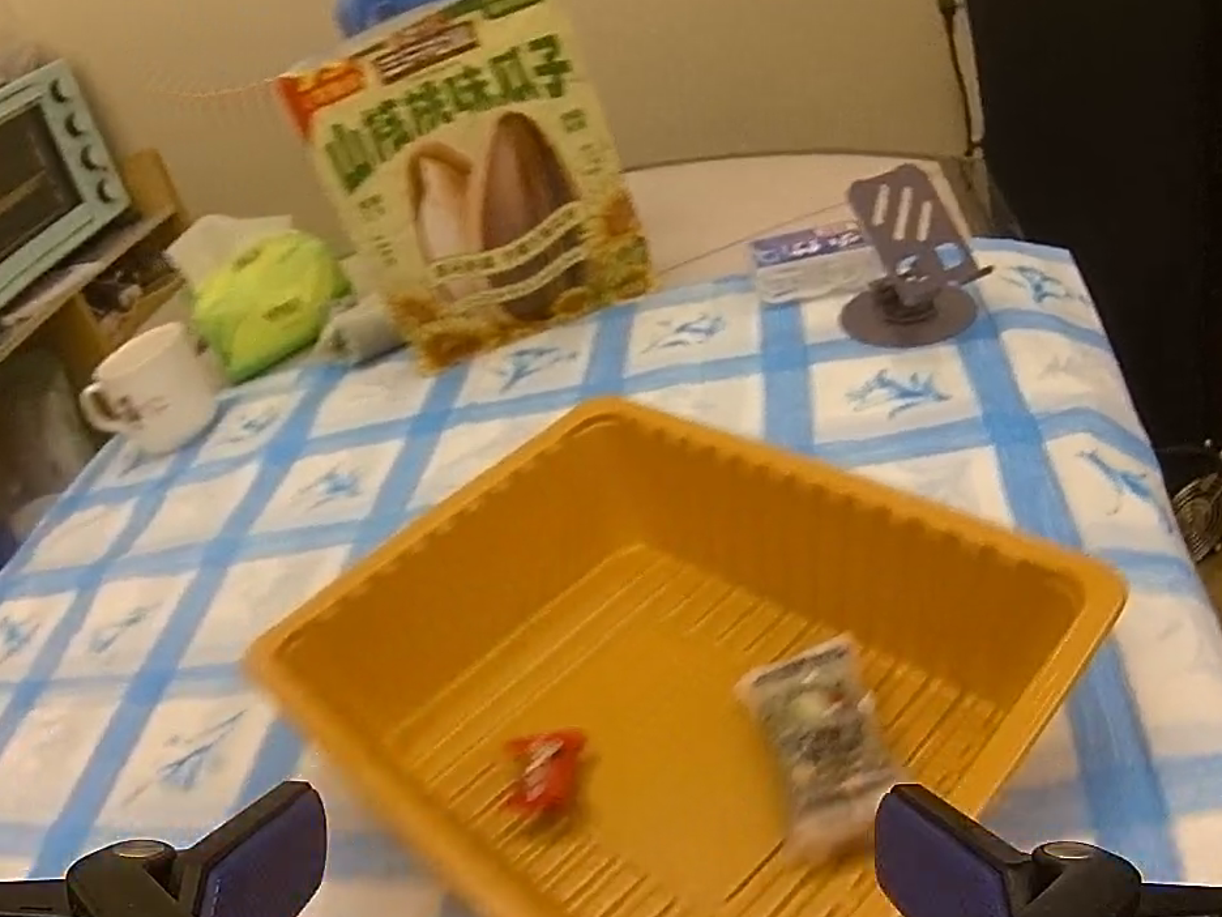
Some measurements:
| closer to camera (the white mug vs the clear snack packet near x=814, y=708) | the clear snack packet |
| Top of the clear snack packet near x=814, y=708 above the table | 1 inch |
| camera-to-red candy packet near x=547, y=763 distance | 14 inches |
